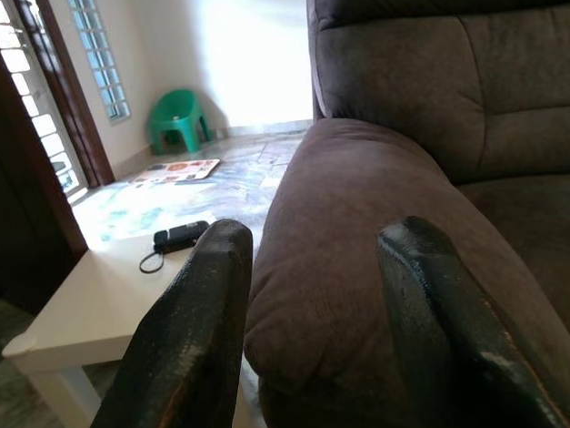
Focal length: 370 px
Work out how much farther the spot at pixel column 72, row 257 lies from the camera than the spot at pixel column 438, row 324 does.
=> 780 millimetres
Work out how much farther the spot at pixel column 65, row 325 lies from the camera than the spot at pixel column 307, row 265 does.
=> 338 millimetres
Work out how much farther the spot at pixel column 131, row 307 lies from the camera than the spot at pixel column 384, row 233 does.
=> 544 millimetres
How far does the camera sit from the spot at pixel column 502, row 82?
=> 668 millimetres
